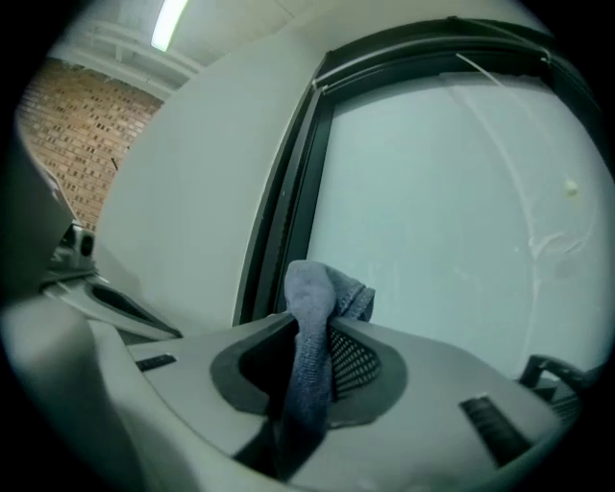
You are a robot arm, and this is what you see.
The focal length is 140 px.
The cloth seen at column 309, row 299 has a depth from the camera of 0.098 metres.
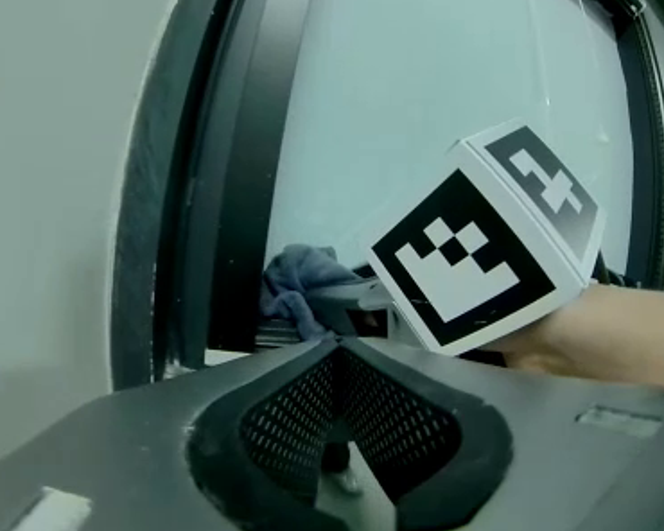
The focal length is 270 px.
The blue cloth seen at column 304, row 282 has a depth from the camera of 0.221 metres.
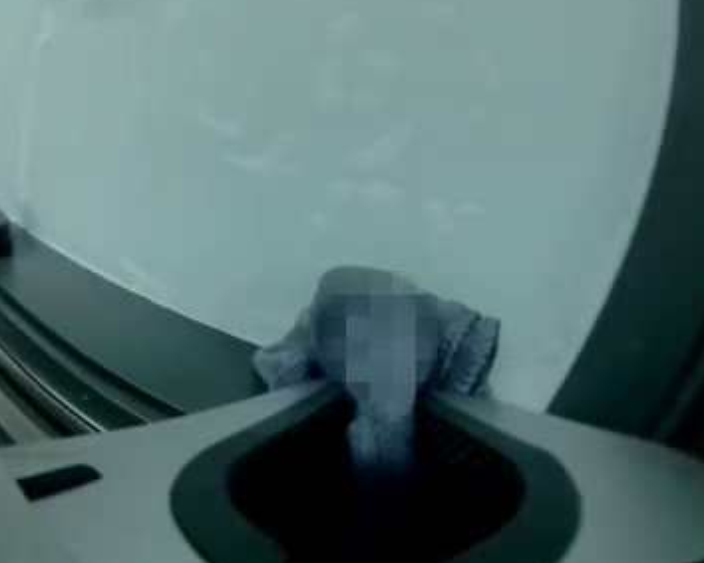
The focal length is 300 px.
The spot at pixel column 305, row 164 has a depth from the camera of 0.114 metres.
